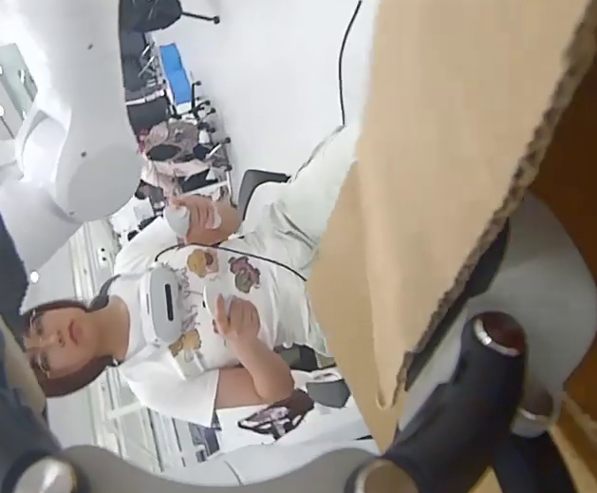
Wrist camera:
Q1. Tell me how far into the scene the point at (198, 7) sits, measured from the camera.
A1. 309.7 cm.

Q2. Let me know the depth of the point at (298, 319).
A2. The point at (298, 319) sits about 98.9 cm away.

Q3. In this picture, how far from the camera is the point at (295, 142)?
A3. Somewhere near 233.3 cm.

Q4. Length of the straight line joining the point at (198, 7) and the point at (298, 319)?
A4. About 295.0 cm.

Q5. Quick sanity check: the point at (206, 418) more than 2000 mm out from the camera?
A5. No.

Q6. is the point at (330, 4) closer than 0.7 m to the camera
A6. No.

